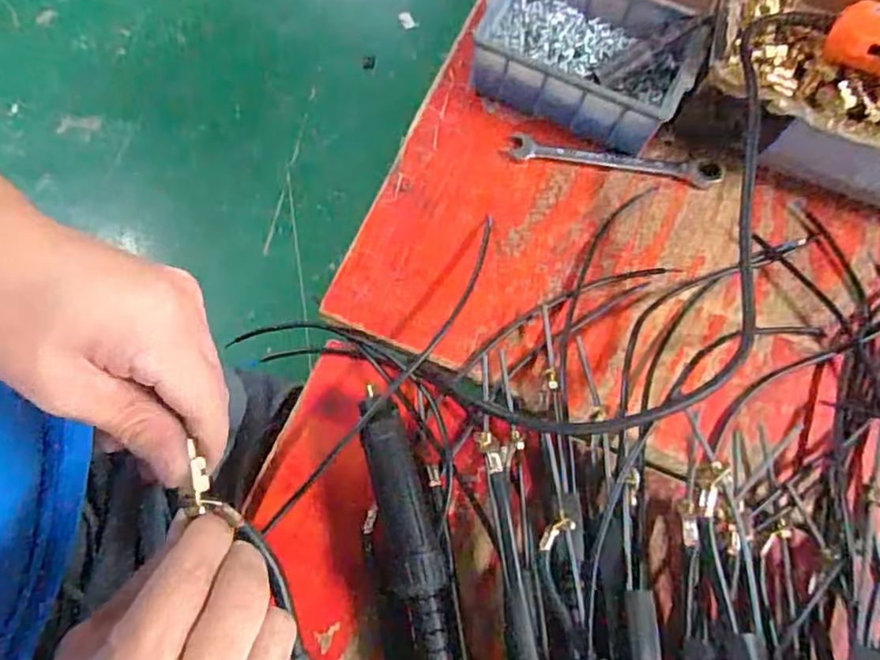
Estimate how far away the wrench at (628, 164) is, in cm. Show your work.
Edge pixels: (509, 147), (722, 178)
Actual size across the line of sight ≈ 15.7 cm
Apparent size = √((722 - 509)² + (178 - 147)²) = 215 px
Focal length ≈ 620 px
Distance = focal length × actual size / apparent size = 620 × 15.7 / 215 = 45.3 cm
